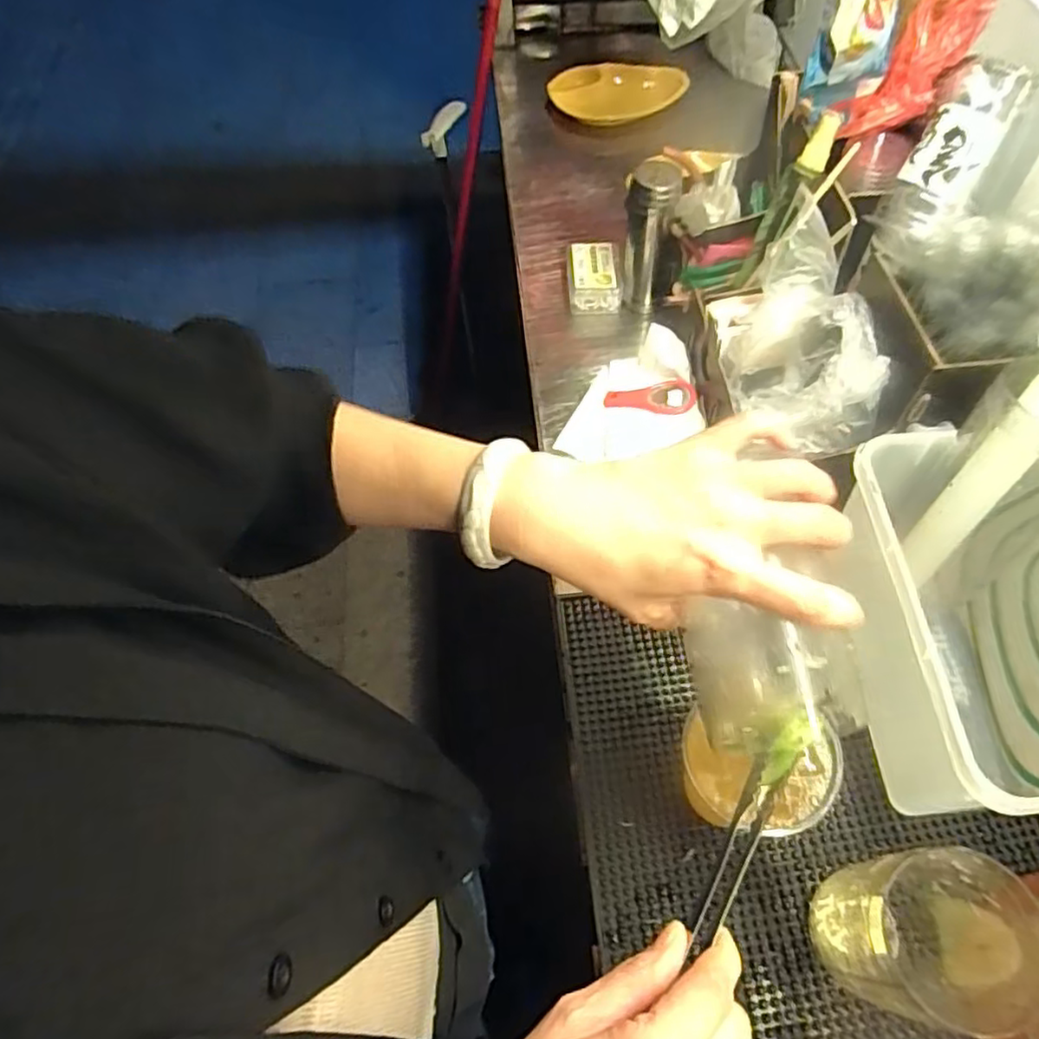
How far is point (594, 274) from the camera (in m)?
0.74
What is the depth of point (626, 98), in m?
0.90
